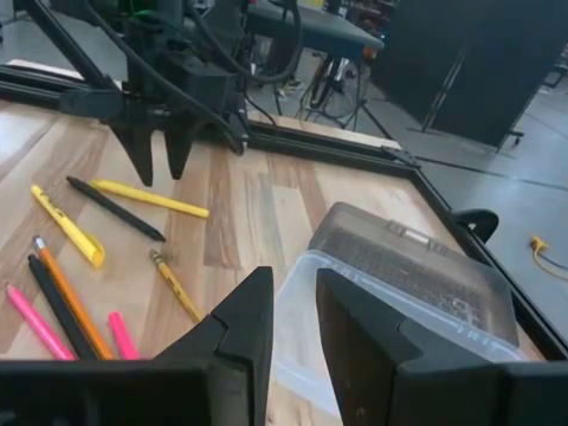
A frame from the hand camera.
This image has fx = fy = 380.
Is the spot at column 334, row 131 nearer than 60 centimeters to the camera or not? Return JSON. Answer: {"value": false}
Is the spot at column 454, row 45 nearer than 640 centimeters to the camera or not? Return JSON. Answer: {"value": true}
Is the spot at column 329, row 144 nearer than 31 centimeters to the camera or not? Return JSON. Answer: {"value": false}
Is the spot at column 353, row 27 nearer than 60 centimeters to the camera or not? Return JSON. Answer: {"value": false}
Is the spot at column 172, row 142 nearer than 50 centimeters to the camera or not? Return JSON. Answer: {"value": true}
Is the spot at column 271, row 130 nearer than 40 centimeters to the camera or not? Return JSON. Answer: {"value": false}
